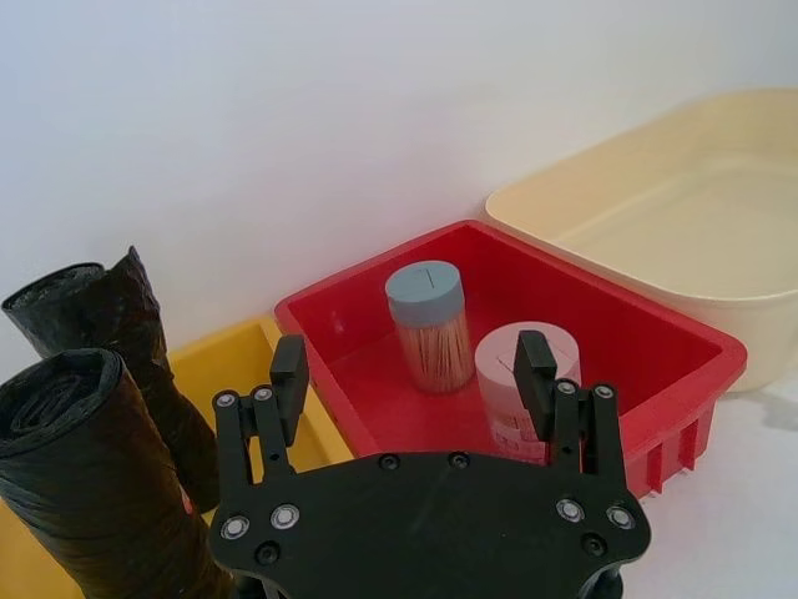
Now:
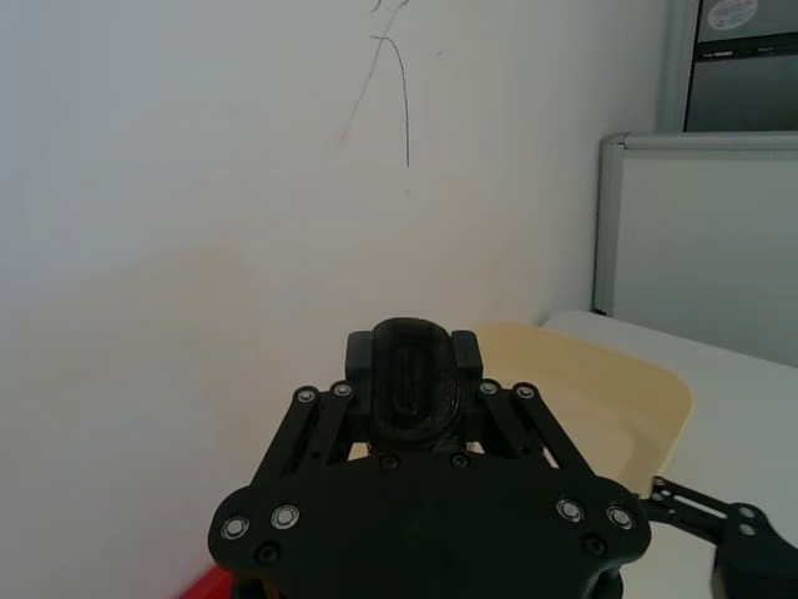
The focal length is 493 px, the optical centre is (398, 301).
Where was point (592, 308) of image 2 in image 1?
out of view
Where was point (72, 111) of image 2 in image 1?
out of view
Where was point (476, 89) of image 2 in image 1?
out of view
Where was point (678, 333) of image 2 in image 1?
out of view
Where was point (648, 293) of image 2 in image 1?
out of view
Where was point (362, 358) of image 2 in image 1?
moved
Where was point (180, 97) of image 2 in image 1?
out of view
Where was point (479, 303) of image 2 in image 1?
[696, 79]
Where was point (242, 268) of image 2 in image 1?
out of view
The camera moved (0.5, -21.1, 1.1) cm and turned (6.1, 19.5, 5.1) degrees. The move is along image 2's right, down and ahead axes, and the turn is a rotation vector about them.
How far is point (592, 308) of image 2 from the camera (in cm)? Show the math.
Same point in image 1: out of view, so can't triangulate
Estimated depth ≈ 102.1 cm
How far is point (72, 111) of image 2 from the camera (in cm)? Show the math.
Same point in image 1: out of view, so can't triangulate
Estimated depth ≈ 25.0 cm
